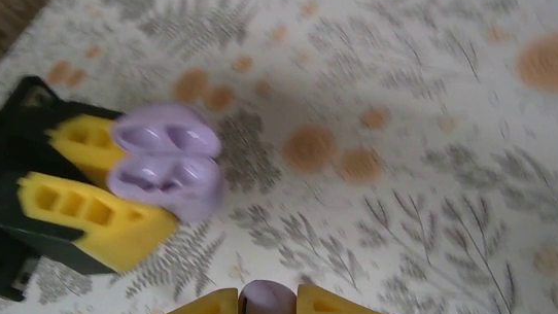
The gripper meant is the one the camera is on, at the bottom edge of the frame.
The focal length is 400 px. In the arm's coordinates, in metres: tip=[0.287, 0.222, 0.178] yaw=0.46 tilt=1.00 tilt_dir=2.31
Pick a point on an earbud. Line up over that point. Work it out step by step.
Earbud: at (268, 304)
Where the gripper would land: (265, 308)
Offset right in the image ≈ 0.003 m
Offset up in the image ≈ 0.000 m
Image right, in the arm's axes = (cos(yaw), sin(yaw)) = (cos(0.46), sin(0.46)) = (0.896, 0.444)
Image up, in the arm's axes = (-sin(yaw), cos(yaw)) = (-0.444, 0.896)
Move = offset right × image right + offset up × image up = 0.003 × (0.896, 0.444) + 0.000 × (-0.444, 0.896) = (0.003, 0.001) m
Target = tip + move = (0.287, 0.222) + (0.003, 0.001) = (0.290, 0.223) m
Length of the move = √(0.003² + 0.001²) = 0.003 m
Lined up before moving (within 0.02 m)? 0.003 < 0.02, so yes
